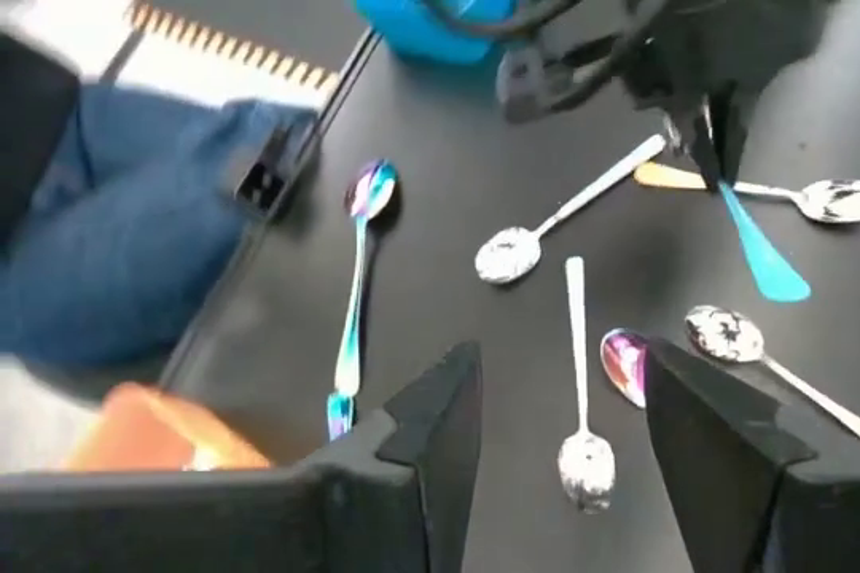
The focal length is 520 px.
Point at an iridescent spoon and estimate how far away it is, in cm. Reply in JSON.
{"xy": [370, 191], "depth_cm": 44.1}
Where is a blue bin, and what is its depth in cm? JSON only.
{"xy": [433, 38], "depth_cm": 46.0}
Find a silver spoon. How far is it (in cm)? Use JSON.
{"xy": [585, 456], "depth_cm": 34.9}
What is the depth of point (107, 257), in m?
0.46
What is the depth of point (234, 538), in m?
0.04
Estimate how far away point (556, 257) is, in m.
0.41
